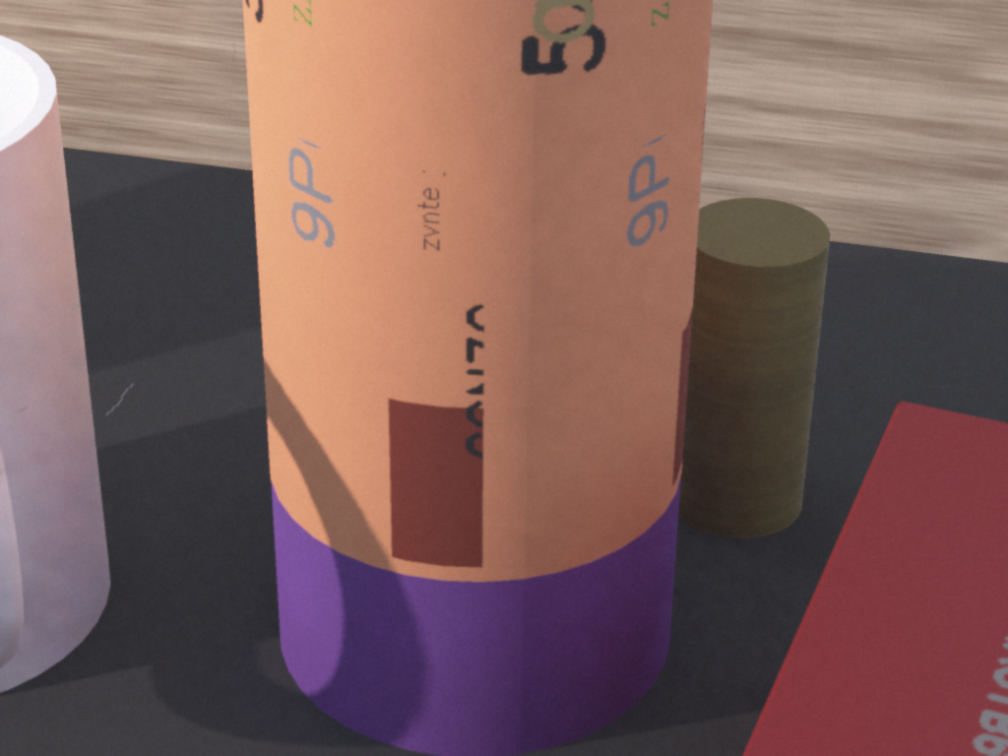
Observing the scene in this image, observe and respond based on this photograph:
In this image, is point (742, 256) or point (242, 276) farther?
point (242, 276)

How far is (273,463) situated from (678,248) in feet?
0.279

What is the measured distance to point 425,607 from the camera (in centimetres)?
37.0

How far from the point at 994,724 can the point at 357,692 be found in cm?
13.0

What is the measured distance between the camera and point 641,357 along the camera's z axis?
0.355 metres

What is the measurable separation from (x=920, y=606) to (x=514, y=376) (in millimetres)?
73

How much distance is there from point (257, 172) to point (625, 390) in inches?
2.78

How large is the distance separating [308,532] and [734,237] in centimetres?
10.5

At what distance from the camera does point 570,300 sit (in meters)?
0.339

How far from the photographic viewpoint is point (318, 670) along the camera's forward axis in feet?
1.288

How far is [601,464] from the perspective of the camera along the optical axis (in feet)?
1.183

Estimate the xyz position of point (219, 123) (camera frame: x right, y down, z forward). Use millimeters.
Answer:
(-115, -103, 865)

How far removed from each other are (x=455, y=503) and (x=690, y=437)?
9.3 cm

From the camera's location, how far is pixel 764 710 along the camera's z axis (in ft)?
0.991

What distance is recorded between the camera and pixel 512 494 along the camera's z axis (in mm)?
356

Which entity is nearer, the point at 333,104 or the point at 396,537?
the point at 333,104

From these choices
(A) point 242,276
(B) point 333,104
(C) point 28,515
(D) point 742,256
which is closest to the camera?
(B) point 333,104

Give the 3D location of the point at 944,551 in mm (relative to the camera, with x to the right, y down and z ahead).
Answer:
(68, 27, 333)

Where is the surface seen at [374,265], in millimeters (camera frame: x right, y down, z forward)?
(-20, -18, 336)

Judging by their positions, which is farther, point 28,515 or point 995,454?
point 28,515

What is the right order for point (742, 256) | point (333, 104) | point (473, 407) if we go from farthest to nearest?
point (742, 256) > point (473, 407) > point (333, 104)

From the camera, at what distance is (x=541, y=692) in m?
0.382

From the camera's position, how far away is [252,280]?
53.2 cm
